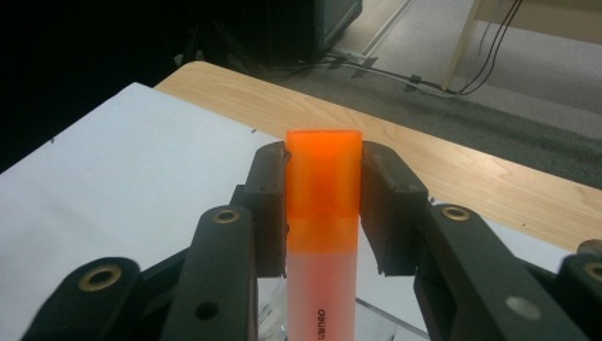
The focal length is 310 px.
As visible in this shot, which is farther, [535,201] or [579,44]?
[579,44]

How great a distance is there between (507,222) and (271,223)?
29.5 cm

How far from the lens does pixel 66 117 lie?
1007 millimetres

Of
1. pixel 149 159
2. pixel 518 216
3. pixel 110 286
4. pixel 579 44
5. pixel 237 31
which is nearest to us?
pixel 110 286

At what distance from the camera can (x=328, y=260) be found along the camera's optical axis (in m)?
0.098

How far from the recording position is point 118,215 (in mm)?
289

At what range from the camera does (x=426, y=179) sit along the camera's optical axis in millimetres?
324

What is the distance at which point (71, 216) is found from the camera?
28.9cm

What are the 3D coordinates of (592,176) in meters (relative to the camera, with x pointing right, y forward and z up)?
(1.089, 1.143, -0.025)

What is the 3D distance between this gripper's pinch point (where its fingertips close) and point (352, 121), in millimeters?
285

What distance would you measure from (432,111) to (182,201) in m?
1.328

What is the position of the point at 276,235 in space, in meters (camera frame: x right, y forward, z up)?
(-0.006, 0.079, -0.017)

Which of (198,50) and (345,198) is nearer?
(345,198)

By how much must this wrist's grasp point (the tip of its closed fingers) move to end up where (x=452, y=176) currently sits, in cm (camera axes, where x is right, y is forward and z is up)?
(15.1, 21.2, 0.0)

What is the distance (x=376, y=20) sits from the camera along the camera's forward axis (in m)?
1.963

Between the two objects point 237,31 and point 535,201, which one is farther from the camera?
point 237,31

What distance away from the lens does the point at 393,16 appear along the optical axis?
199.8 cm

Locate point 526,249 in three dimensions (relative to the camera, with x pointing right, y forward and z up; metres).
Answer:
(0.186, 0.252, -0.065)

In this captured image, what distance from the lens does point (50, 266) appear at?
0.850 feet

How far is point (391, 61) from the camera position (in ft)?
5.397

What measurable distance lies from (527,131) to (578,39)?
36.6 cm

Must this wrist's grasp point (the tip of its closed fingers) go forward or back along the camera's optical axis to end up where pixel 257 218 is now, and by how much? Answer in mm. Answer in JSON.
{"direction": "back", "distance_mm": 35}

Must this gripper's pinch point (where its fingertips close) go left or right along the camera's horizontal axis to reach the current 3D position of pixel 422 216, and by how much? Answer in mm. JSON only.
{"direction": "right", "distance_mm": 21}

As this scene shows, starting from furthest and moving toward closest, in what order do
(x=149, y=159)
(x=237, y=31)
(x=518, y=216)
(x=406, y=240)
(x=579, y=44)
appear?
(x=579, y=44) → (x=237, y=31) → (x=149, y=159) → (x=518, y=216) → (x=406, y=240)

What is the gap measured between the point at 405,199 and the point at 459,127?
1.418 meters

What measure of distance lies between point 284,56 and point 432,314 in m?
1.608

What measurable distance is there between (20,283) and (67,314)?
0.286 metres
